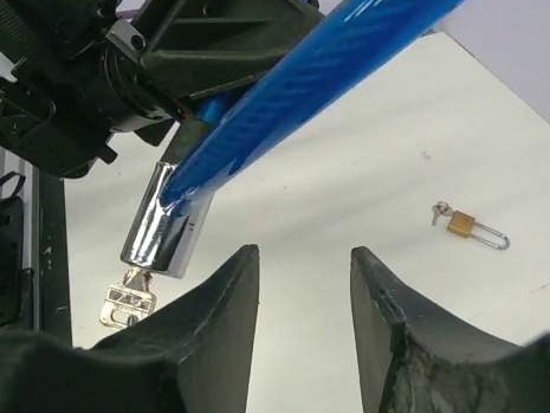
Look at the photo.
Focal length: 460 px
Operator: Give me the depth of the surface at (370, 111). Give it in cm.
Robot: 71.8 cm
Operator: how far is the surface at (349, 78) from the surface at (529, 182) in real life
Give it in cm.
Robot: 60.3 cm
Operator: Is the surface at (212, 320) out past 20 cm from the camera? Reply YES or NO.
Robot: NO
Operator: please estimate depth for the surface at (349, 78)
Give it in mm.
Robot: 91 mm
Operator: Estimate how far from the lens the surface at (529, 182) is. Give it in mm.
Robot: 597 mm
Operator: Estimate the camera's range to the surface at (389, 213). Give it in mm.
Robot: 585 mm
